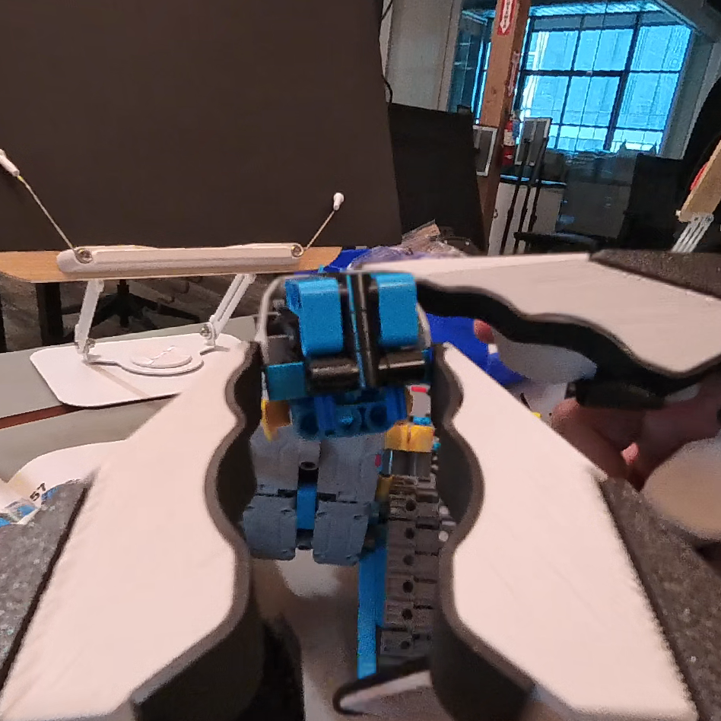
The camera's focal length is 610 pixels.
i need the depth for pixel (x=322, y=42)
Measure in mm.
640 millimeters
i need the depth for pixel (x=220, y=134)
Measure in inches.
22.3 inches
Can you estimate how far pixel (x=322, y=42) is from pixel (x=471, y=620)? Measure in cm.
66.8 centimeters
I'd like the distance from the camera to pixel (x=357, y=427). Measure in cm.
13.9 centimeters
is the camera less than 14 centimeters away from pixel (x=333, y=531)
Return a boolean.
false
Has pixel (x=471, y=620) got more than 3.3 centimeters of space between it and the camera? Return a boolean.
true
